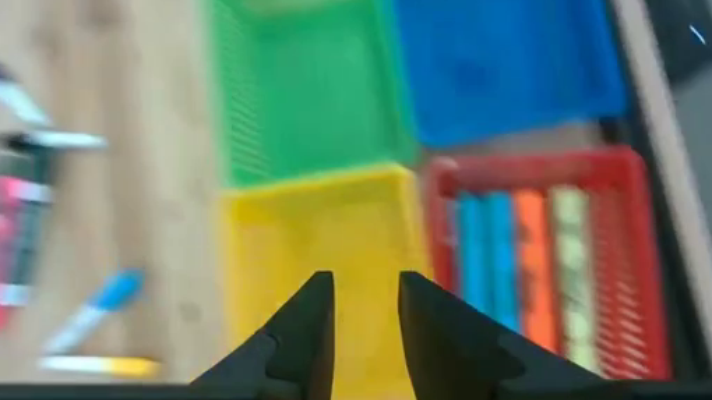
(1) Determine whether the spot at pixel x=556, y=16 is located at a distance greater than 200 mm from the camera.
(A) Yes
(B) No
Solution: A
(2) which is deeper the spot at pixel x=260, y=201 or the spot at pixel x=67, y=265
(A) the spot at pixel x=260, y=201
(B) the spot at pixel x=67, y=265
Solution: B
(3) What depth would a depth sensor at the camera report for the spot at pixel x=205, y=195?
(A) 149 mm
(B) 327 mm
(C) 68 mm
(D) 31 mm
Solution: B
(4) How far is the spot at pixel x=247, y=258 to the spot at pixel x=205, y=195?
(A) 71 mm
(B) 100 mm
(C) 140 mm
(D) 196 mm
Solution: A
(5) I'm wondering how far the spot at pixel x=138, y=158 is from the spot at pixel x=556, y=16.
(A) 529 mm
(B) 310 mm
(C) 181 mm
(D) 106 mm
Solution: B
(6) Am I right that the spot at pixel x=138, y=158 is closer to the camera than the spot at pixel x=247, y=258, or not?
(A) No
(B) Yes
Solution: A
